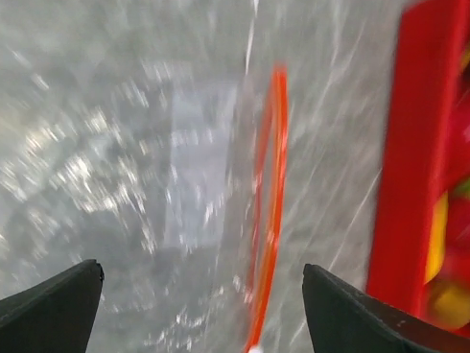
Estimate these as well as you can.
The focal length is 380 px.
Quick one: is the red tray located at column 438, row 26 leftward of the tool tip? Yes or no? No.
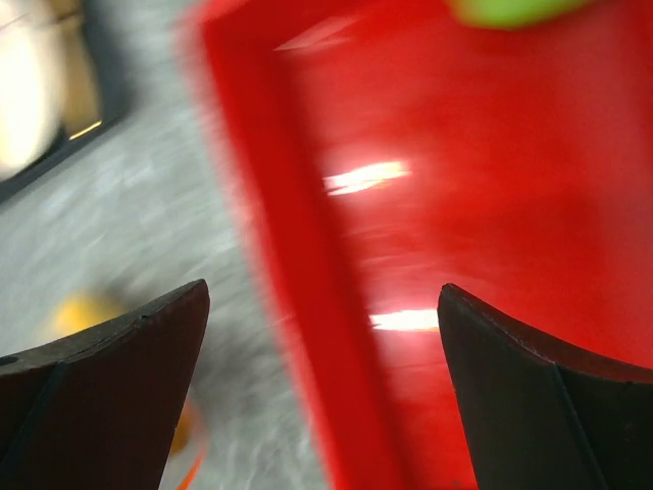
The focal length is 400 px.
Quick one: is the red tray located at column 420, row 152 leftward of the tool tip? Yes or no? No.
